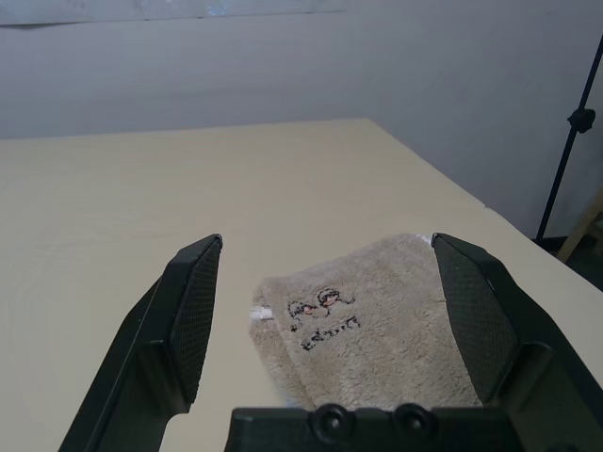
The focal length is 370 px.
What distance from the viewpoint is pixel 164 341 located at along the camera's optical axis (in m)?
0.078

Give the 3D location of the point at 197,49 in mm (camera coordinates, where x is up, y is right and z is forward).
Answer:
(437, -245, 913)

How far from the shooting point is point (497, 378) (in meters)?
0.084

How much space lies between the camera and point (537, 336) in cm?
7.7

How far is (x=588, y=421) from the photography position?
0.065m

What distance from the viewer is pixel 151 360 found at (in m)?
0.079

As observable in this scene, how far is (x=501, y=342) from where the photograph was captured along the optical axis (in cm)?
8.3

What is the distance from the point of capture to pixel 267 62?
951 mm

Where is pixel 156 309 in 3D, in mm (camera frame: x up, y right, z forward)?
(-19, -32, 85)

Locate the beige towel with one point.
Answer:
(377, 330)

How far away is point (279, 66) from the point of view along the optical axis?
96.0cm

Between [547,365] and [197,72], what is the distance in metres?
1.006
